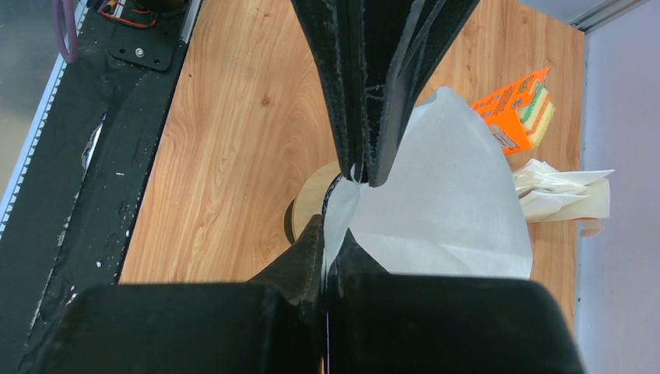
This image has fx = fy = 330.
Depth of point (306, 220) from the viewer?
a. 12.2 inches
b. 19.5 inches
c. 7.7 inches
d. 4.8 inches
a
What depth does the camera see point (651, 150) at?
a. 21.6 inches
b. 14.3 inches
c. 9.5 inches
a
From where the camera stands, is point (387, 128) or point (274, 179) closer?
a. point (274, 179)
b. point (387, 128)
b
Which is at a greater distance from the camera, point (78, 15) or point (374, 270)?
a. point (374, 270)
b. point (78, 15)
b
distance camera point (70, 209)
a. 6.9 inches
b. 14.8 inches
b
